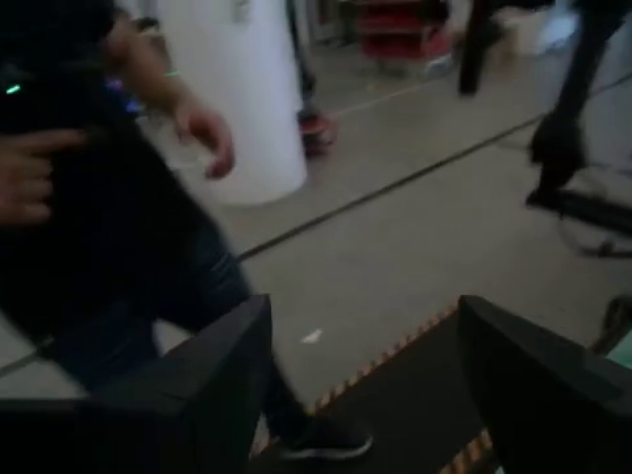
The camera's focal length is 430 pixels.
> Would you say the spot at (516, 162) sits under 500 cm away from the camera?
Yep.
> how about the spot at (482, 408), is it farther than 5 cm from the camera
Yep.
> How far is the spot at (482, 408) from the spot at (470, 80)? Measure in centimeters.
Somewhere around 57.0 cm.
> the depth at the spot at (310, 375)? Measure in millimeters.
Maybe 1619 mm.
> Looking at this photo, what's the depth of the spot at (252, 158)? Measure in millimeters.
I'd say 2635 mm.
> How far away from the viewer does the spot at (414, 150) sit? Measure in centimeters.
Maybe 328.1 cm.
